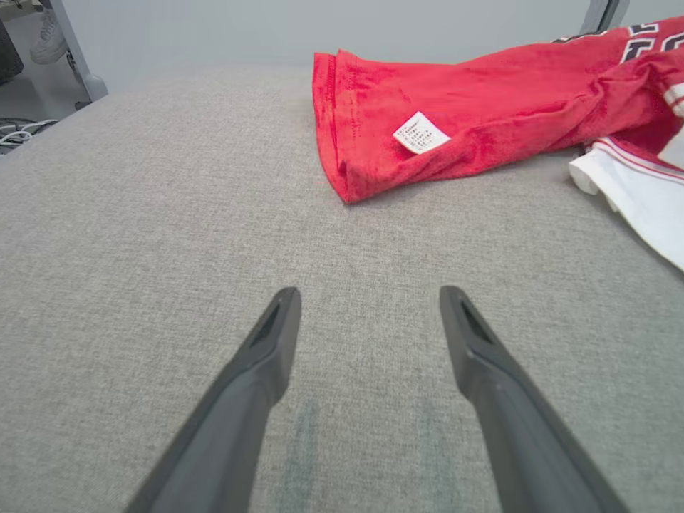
i need the depth for the garment at [493, 106]
Roughly 238 mm.

From the camera's point of view, is the spot at pixel [45, 492] more than 93 mm away? True or false?
True.

delta depth the spot at pixel [84, 192] vs the spot at pixel [132, 349]?
Roughly 74 mm.

Quick check: how far is the garment at [493, 106] from the spot at pixel [442, 97]?
Roughly 37 mm.

Is it the case that the spot at pixel [404, 430] lies farther from the camera than the spot at pixel [209, 114]? True or false?
False.

